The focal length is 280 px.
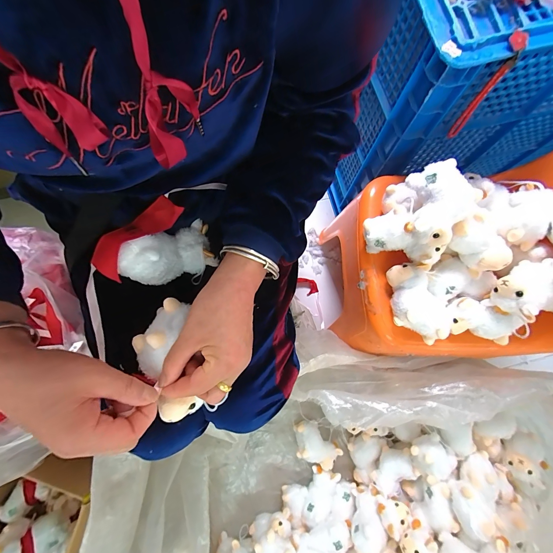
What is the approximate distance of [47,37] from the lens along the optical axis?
16.5 cm

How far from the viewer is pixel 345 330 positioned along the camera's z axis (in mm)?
608

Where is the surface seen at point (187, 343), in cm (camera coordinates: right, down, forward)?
(-8.5, 6.4, 26.6)

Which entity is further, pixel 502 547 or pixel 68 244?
pixel 502 547

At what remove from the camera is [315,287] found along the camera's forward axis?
81.0cm

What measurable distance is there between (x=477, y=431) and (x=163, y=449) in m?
0.65

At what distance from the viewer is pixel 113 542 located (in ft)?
1.57

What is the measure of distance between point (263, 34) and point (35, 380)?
0.31m

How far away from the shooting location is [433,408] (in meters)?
0.51

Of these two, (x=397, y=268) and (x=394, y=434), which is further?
(x=394, y=434)

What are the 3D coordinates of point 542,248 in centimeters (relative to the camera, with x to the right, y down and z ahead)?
(39.9, -4.2, 41.9)

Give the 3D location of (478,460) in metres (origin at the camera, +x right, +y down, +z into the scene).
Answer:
(0.425, 0.386, 0.587)

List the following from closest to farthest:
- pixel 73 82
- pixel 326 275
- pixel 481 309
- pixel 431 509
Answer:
1. pixel 73 82
2. pixel 481 309
3. pixel 431 509
4. pixel 326 275

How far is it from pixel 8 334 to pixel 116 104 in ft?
0.68

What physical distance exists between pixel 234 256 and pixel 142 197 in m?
0.14

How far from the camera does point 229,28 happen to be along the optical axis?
18.7 cm

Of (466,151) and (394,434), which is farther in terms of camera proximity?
(394,434)

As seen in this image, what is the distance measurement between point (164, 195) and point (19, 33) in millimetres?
167

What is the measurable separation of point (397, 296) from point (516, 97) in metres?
0.36

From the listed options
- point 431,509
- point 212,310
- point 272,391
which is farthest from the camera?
point 431,509

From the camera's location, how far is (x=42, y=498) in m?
0.64

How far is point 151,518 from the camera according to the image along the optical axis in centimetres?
56.0

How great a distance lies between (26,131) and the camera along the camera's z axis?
203 mm
